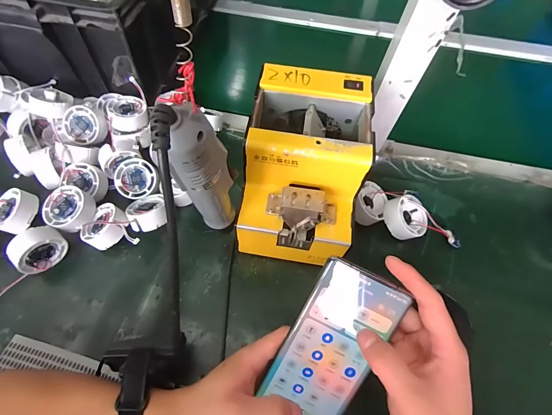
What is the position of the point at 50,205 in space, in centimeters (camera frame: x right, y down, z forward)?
(-27.8, -0.2, 36.7)

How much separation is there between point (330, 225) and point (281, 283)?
0.101 meters

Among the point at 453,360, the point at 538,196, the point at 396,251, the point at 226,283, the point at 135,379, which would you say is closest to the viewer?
the point at 453,360

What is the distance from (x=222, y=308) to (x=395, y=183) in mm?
303

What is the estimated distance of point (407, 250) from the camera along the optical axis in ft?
1.380

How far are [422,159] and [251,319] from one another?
33.7cm

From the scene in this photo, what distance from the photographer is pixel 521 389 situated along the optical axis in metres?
0.352

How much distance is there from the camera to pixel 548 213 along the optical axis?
18.14 inches

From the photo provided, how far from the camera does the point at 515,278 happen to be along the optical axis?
0.415 metres

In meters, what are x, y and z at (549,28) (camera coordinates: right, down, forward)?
(0.624, -0.409, 0.753)

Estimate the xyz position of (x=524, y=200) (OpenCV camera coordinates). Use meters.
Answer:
(0.349, -0.009, 0.462)

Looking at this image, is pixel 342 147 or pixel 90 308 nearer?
pixel 342 147

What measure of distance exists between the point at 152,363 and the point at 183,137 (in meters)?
0.211

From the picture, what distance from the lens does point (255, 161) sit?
0.319 metres

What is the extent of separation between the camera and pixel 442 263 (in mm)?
412

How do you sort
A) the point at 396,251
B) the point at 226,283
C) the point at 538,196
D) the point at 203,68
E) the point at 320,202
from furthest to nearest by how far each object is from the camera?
the point at 203,68
the point at 538,196
the point at 396,251
the point at 226,283
the point at 320,202

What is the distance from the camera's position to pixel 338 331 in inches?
10.42

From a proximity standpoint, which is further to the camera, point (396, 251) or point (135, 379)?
point (396, 251)

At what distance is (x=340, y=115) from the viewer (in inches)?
14.18

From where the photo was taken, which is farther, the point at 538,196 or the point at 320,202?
the point at 538,196

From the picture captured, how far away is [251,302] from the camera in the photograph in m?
0.371

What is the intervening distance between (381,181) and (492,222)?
15.6 cm

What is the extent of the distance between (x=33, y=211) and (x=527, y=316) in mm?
614
